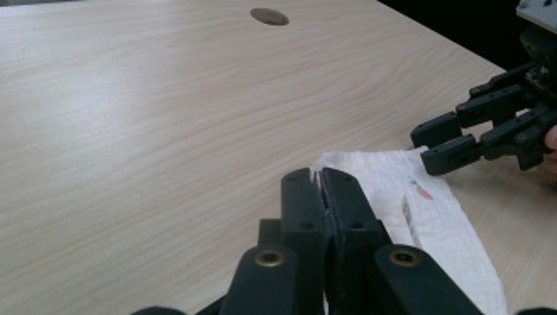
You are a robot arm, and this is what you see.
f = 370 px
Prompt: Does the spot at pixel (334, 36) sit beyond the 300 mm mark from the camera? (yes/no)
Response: Yes.

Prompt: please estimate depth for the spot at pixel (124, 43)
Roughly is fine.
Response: 344 mm.

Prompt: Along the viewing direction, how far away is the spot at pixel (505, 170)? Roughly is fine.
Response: 331 mm.

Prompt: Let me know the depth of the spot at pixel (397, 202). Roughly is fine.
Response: 261 mm.

